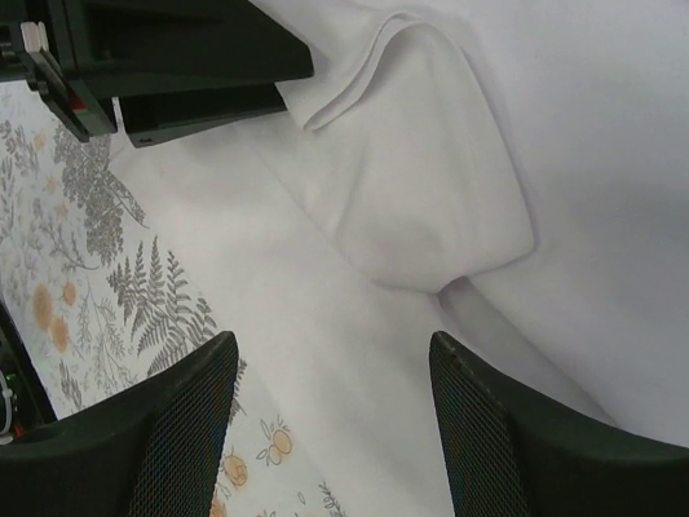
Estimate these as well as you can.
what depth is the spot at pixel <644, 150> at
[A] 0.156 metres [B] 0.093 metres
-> [A]
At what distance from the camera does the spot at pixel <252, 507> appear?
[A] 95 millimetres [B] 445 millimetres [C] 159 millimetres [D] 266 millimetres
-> [D]
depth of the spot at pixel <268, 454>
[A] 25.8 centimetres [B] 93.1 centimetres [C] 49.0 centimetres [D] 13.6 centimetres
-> [A]
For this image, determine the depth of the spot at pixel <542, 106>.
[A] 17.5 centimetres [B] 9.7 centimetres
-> [A]
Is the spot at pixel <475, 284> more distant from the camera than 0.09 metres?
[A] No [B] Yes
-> [B]
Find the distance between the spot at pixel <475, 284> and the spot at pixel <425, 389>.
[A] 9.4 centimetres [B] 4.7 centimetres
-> [B]
